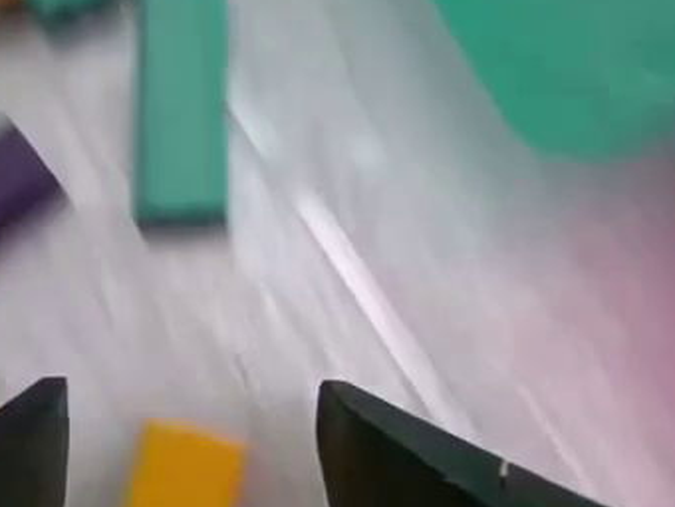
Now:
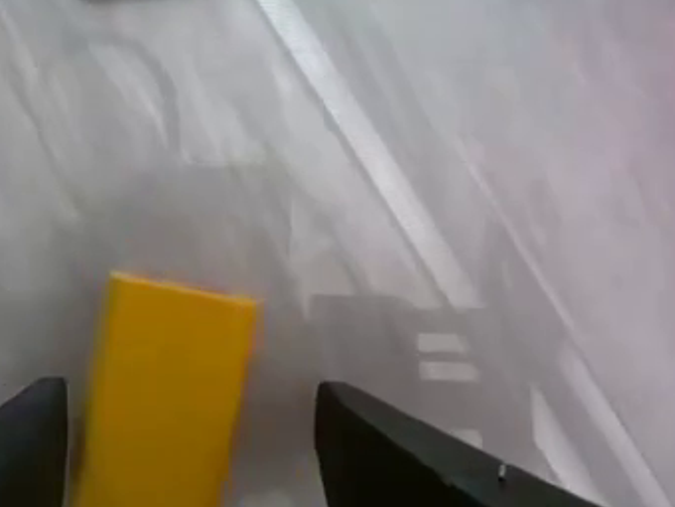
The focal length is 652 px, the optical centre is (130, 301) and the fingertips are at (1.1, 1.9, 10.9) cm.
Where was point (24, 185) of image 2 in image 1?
[99, 362]
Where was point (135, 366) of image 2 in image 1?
[159, 483]
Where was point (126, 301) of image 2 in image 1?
[155, 440]
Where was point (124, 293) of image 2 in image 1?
[154, 434]
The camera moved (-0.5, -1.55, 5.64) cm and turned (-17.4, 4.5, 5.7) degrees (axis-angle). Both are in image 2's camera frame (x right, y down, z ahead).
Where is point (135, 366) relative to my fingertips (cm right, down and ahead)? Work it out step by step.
Same point in image 1: (159, 483)
Lens distortion: small
Corrected for the turn = (159, 483) rotated by (17.4, -4.5, -5.7) degrees = (115, 280)
Parallax in y = 280 - 366 = -86 px
Pixels from centre = 280 - 301 = -21 px
Depth = (focal length * move down - pixels from centre * move ahead) / parallax = (652 * (-1.55) - (-21) * 5.64) / (-86) = (-1010.6 - (-118.44)) / (-86) = -892.16 / (-86) = 10.4 cm
Right of the camera = (x - centre x) * depth / focal length = (135 - 130) * 10.4 / 652 = 0.1 cm
Down from the camera = (y - centre y) * depth / focal length = (366 - 301) * 10.4 / 652 = 1.0 cm
From the fingertips = (right, down, depth) - fingertips = (0.1, 1.0, 10.4) - (1.1, 1.9, 10.9) = (-1.0, -0.9, -0.5) cm
Between the fingers? yes
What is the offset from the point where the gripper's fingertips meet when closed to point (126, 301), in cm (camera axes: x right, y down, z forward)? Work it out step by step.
Same point in image 1: (155, 440)
Lens distortion: small
Corrected for the turn = (155, 440) rotated by (17.4, -4.5, -5.7) degrees = (107, 239)
Parallax in y = 239 - 301 = -62 px
Pixels from centre = 239 - 301 = -62 px
Depth = (focal length * move down - pixels from centre * move ahead) / parallax = (652 * (-1.55) - (-62) * 5.64) / (-62) = (-1010.6 - (-349.68)) / (-62) = -660.92 / (-62) = 10.7 cm
Right of the camera = (x - centre x) * depth / focal length = (126 - 130) * 10.7 / 652 = -0.1 cm
Down from the camera = (y - centre y) * depth / focal length = (301 - 301) * 10.7 / 652 = 0.0 cm
From the fingertips = (right, down, depth) - fingertips = (-0.1, 0.0, 10.7) - (1.1, 1.9, 10.9) = (-1.2, -1.9, -0.2) cm
Between the fingers? no
